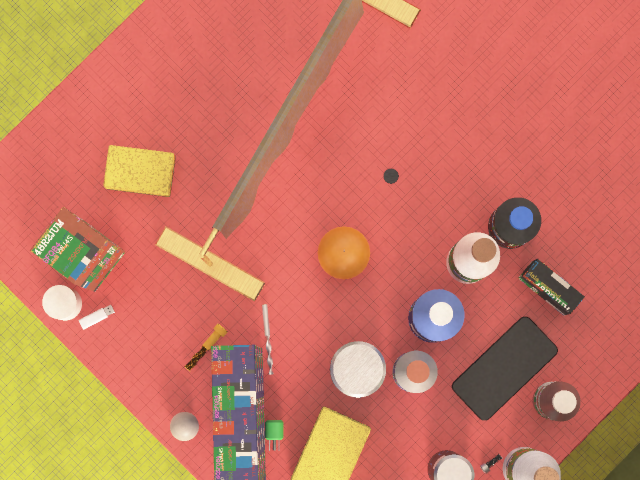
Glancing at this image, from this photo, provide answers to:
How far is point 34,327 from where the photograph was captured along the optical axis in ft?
10.083

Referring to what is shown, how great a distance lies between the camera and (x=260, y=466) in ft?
6.774

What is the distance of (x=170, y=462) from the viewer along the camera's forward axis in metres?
3.053

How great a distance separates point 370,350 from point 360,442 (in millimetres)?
143

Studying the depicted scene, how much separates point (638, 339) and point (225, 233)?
59.5 centimetres

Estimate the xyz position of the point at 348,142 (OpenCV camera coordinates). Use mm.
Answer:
(40, -137, 2290)

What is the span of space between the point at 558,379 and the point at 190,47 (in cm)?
69.4

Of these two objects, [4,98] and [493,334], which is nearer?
[493,334]

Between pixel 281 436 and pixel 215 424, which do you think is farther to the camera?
pixel 281 436

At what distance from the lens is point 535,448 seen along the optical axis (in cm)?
225.5

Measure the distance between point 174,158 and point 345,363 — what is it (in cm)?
38.3

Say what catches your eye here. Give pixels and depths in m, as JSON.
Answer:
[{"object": "cylinder", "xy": [62, 302], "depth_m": 2.219}, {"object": "ball", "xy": [184, 426], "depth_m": 2.218}]

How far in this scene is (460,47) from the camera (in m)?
2.301

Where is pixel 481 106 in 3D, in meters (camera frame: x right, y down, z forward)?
(0.227, -0.188, 2.295)

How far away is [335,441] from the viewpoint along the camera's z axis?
7.274 feet

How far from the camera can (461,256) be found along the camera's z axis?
2119mm

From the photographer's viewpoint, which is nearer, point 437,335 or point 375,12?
point 437,335

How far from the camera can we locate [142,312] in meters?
2.271
